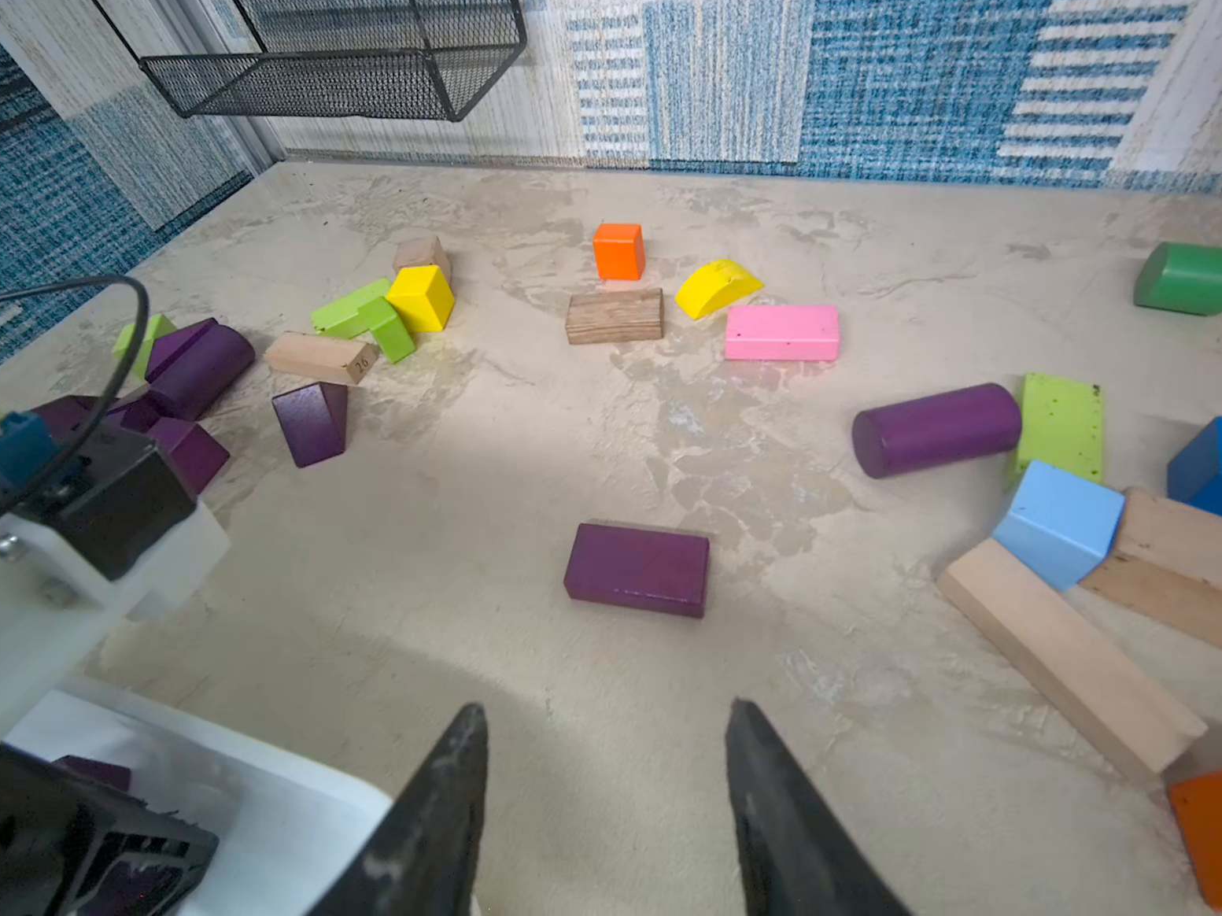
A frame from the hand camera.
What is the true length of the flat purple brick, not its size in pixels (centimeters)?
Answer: ~6.0 centimeters
